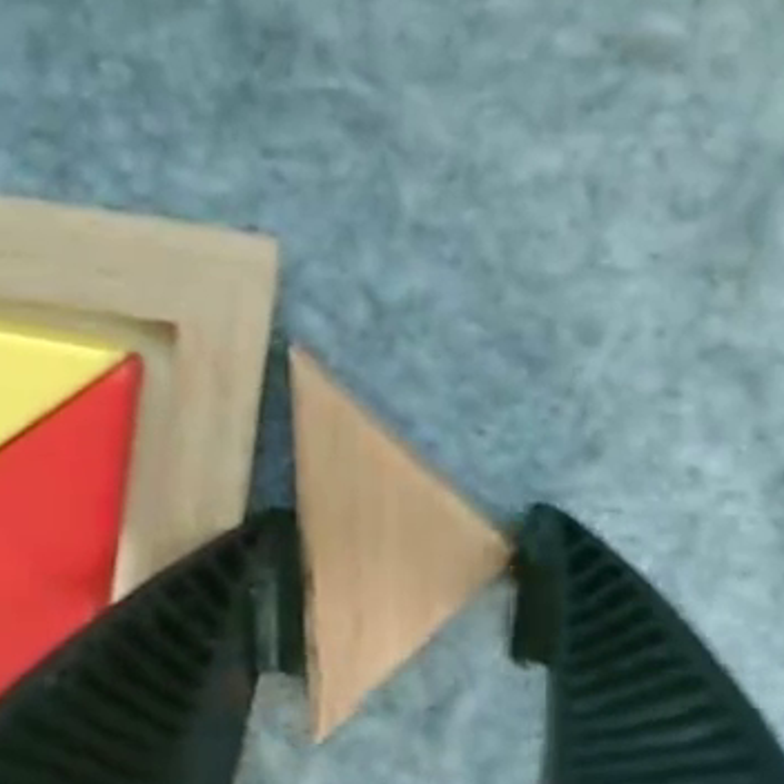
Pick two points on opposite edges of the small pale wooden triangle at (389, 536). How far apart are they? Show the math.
Physical size ~ 2.3 cm
Edge pixels: (303, 542), (499, 530)
Size in the image = sqrt((499 - 303)**2 + (542 - 530)**2) = 196 px
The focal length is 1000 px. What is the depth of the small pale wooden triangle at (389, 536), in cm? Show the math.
Depth = focal length * physical size / size in the image = 1000 * 2.3 / 196 = 11.7 cm
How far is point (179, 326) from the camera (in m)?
0.108
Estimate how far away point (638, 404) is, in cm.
11.8
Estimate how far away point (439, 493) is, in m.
0.116
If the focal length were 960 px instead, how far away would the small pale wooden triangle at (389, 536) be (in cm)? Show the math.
Depth = focal length * physical size / size in the image = 960 * 2.3 / 196 = 11.3 cm
